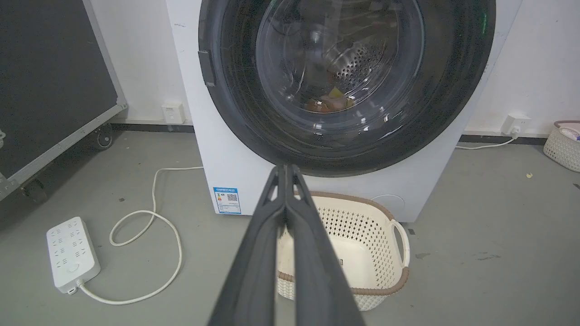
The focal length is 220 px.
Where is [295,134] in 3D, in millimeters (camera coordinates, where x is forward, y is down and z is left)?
(493, -52, -13)

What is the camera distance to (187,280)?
55.2 cm

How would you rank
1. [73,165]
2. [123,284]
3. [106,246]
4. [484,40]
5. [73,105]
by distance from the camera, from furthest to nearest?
[73,165]
[73,105]
[106,246]
[123,284]
[484,40]

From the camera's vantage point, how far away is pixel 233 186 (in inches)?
24.18

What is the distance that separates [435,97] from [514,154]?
1.017 metres

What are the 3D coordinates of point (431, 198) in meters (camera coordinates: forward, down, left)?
(0.791, 0.146, -0.514)

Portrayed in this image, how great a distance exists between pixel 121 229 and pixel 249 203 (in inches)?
16.56

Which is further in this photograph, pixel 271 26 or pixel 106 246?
pixel 106 246

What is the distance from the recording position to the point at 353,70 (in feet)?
1.503

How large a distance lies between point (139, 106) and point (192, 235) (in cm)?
82.5

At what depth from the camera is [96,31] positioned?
0.885 metres

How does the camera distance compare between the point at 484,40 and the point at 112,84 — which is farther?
the point at 112,84

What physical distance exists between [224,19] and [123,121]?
1.120 metres

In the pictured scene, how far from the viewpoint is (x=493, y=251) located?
24.25 inches

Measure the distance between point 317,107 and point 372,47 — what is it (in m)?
0.162

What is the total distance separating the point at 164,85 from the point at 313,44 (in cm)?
89.5

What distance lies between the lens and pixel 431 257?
1.994 feet

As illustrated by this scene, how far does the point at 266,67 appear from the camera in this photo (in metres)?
0.447

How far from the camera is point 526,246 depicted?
24.48 inches

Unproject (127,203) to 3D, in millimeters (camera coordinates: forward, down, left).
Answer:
(767, 161, 571)

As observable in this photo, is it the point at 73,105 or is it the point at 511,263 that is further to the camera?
the point at 73,105

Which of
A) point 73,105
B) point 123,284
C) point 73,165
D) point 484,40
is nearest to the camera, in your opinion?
point 484,40

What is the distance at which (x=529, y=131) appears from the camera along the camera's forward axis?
1.049 metres
